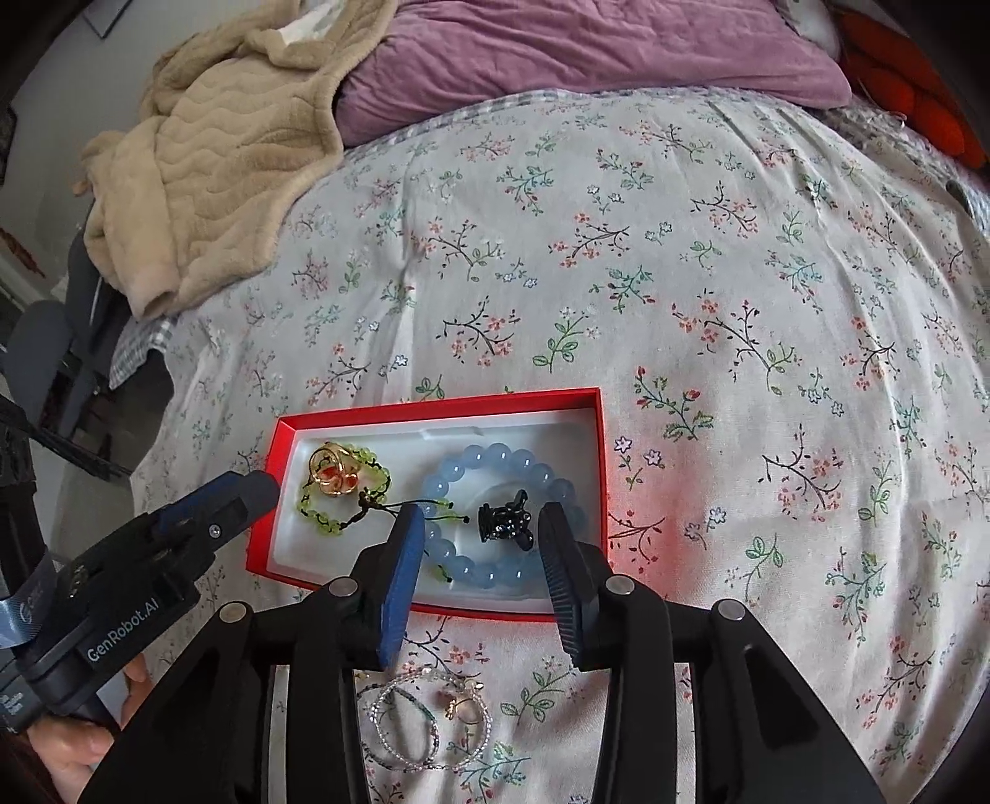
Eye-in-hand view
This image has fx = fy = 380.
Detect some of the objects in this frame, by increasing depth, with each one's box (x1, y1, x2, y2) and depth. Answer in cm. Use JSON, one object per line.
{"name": "light blue bead bracelet", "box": [419, 443, 588, 589], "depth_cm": 14.5}
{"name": "black hair claw clip", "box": [478, 489, 535, 552], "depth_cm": 14.9}
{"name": "gold ring", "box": [309, 442, 361, 497], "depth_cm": 19.4}
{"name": "red box", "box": [246, 388, 608, 622], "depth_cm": 20.7}

